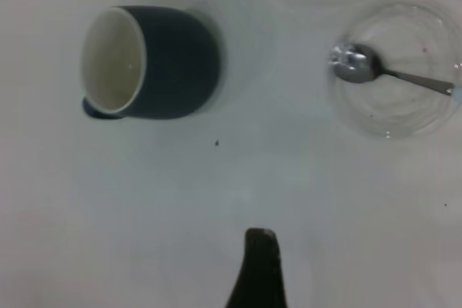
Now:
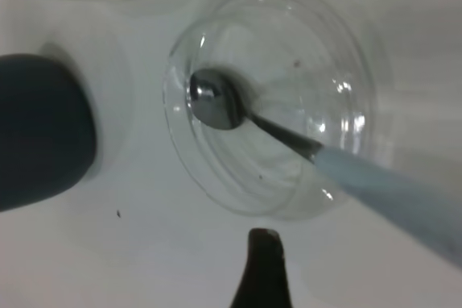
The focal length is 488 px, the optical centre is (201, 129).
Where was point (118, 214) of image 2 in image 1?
[216, 143]
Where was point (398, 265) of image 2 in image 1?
[461, 170]
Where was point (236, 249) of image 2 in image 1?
[333, 166]
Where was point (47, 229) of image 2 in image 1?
[116, 157]
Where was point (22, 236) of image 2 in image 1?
[74, 164]
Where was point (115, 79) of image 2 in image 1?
[257, 42]
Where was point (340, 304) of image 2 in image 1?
[411, 197]
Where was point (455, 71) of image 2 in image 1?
out of view
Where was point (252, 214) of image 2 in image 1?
[357, 141]
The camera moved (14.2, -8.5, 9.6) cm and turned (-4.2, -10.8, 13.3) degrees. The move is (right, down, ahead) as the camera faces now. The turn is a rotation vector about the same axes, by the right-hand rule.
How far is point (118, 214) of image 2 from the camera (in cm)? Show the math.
Match in image 1: (216, 143)
Lens distortion: small
Without the rotation = (216, 143) rotated by (4.2, 10.8, -13.3) degrees = (308, 93)
Parallax in x = 308 - 118 = 190 px
Pixels from centre = 308 - 201 = 107 px
Depth = (focal length * move right - pixels from centre * move ahead) / parallax = (488 * 14.2 - 107 * 9.6) / 190 = (6929.6 - 1027.2) / 190 = 5902.4 / 190 = 31.1 cm
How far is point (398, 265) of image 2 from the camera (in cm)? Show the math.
Match in image 1: (461, 170)
Lens distortion: small
Without the rotation = (461, 170) rotated by (4.2, 10.8, -13.3) degrees = (592, 57)
Parallax in y = 57 - 265 = -208 px
Pixels from centre = 57 - 129 = -72 px
Depth = (focal length * move down - pixels from centre * move ahead) / parallax = (488 * (-8.5) - (-72) * 9.6) / (-208) = (-4148 - (-691.2)) / (-208) = -3456.8 / (-208) = 16.6 cm
